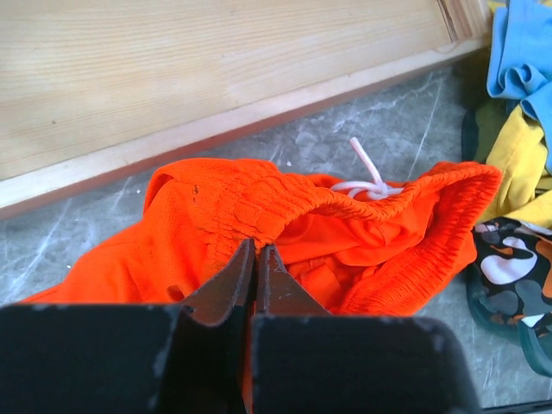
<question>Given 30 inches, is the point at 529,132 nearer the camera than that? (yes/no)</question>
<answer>yes</answer>
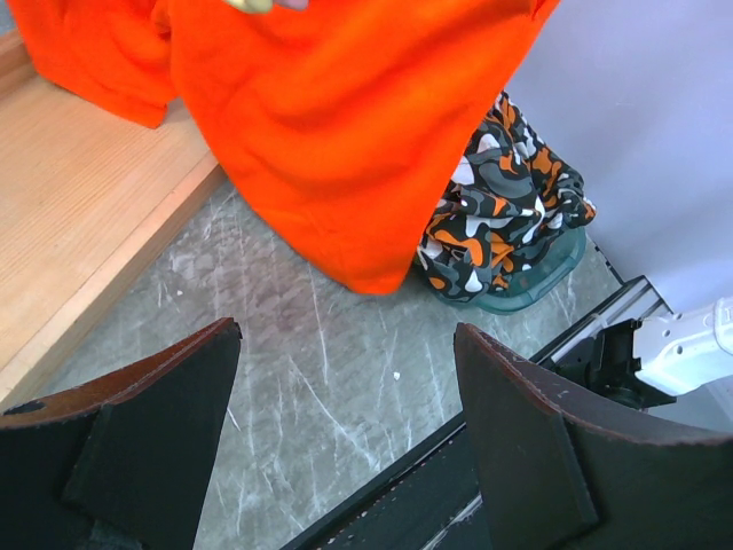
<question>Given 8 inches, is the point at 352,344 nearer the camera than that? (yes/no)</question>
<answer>no</answer>
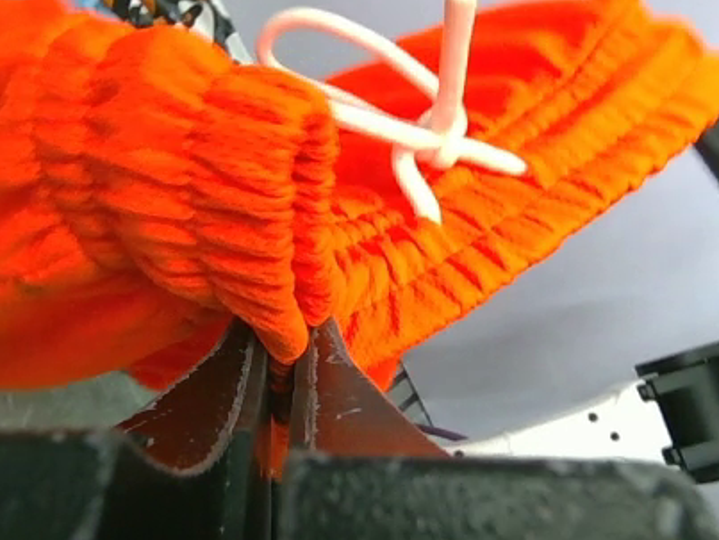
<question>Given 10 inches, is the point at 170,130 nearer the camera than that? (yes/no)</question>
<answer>yes</answer>
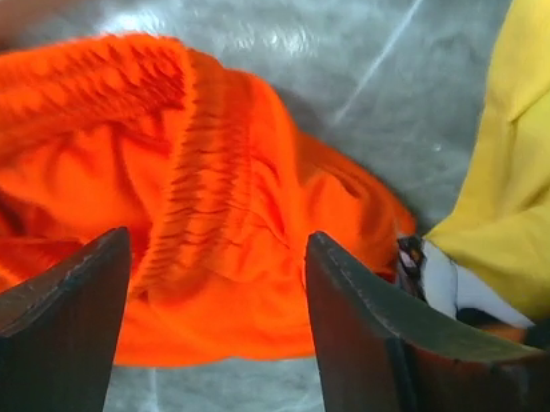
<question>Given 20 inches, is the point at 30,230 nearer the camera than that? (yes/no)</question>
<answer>yes</answer>
